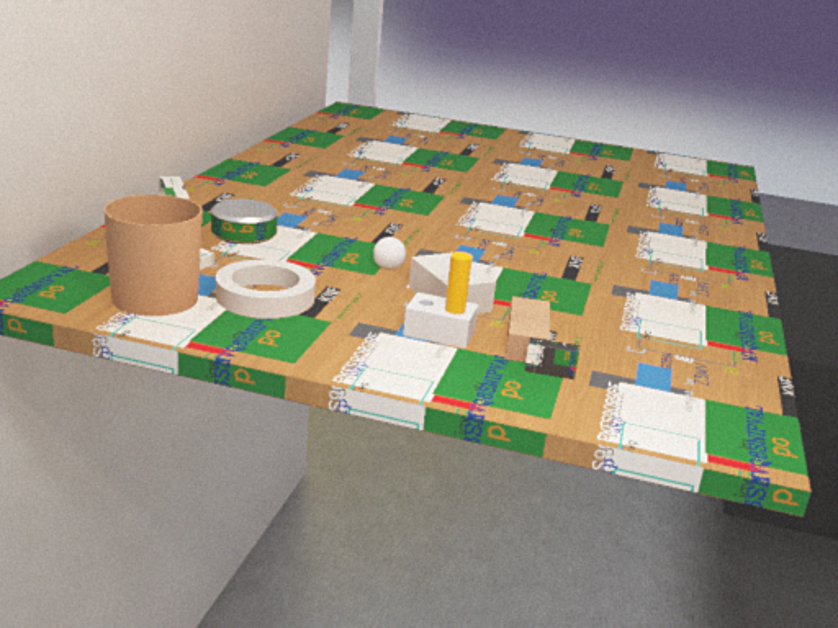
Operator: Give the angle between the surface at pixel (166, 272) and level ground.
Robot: 87 deg
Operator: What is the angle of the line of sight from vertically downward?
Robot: 66 deg
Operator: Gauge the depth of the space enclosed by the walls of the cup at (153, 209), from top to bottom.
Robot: 97 mm
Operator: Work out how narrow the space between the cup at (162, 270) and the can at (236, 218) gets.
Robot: 145 mm
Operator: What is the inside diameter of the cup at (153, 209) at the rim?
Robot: 96 mm
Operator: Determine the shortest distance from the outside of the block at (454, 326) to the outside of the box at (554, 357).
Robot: 67 mm
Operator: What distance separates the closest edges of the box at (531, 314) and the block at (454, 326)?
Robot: 36 mm
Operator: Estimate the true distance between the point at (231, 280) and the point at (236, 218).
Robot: 177 mm
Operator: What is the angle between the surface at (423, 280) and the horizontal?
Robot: 89 deg
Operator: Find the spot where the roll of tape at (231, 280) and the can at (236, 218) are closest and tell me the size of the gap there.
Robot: 108 mm
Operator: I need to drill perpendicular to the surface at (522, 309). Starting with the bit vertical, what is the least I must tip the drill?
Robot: 0 deg
